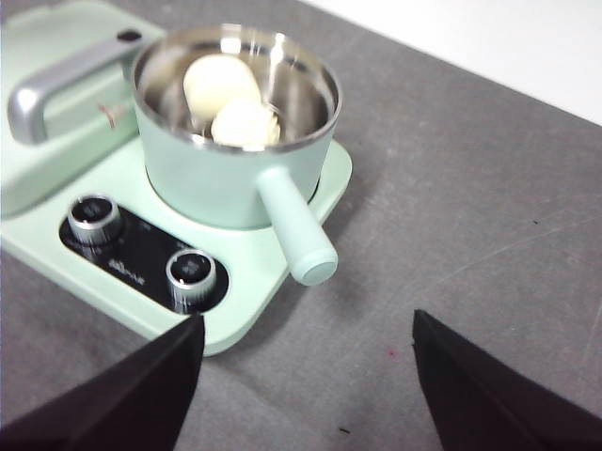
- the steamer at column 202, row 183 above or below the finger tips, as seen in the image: above
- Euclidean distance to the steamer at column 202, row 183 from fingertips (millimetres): 205
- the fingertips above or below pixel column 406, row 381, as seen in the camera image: above
